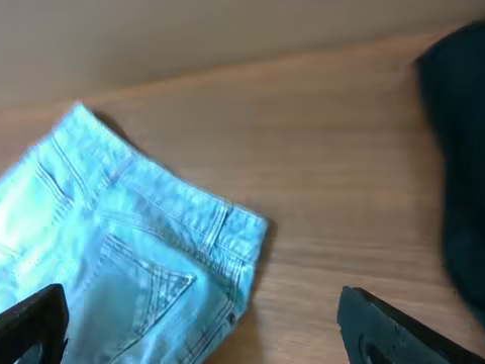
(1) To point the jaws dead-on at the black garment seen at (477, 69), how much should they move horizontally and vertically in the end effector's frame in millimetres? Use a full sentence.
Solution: For a straight-on approach to the black garment seen at (477, 69), shift the end effector 172 millimeters right and 50 millimeters up.
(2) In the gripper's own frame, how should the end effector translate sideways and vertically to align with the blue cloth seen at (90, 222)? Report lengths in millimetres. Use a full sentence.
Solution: The alignment correction needed for the blue cloth seen at (90, 222) in the gripper frame is 137 millimeters left and 126 millimeters down.
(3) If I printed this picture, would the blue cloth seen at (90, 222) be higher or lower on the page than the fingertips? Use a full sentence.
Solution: The blue cloth seen at (90, 222) is higher in the picture.
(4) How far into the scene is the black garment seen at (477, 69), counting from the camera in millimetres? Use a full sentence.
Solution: From where the picture was taken, the black garment seen at (477, 69) is about 210 millimeters away.
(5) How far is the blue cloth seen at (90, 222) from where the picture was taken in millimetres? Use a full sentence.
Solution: The photo places the blue cloth seen at (90, 222) at a depth of 371 millimeters.
